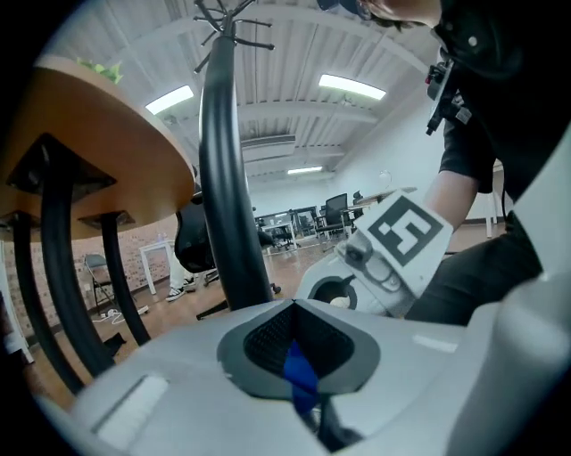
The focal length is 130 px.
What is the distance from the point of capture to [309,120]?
275.0 cm

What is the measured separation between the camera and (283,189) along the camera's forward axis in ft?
16.757

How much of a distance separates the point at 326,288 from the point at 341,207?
8.481 feet

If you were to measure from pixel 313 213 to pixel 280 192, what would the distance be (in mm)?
1545

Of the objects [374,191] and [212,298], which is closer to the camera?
[212,298]

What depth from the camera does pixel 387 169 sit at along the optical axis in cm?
276.3

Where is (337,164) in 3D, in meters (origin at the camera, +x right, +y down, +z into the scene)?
(1.820, -2.674, 4.767)

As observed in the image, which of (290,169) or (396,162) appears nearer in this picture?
(396,162)

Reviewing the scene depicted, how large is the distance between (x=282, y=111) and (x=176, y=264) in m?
3.181

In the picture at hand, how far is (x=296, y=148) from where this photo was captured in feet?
12.985

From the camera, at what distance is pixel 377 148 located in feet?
9.261

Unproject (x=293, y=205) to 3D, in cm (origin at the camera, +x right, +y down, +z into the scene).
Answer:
(8.4, -108.6, 526.3)

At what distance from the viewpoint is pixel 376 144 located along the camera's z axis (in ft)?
9.258

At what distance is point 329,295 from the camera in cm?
16.2

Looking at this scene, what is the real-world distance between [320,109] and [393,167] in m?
2.138

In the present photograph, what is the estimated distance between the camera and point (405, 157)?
7.177 feet

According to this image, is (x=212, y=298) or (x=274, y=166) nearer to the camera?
(x=212, y=298)
